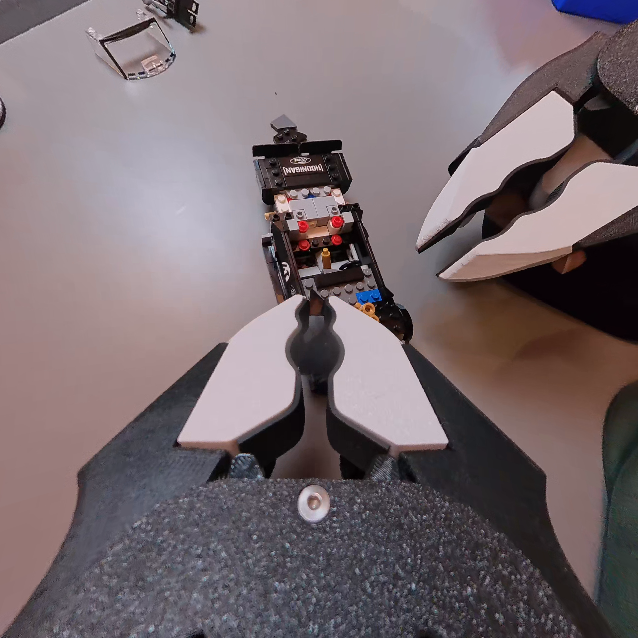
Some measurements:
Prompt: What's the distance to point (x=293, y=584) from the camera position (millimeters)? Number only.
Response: 40

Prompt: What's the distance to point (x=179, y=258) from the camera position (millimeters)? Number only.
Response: 178

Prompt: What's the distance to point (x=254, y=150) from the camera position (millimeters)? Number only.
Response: 173

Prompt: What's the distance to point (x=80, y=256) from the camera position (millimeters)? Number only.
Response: 166

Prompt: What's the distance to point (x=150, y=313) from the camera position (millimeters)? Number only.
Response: 165

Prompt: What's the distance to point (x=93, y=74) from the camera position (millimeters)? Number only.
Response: 201

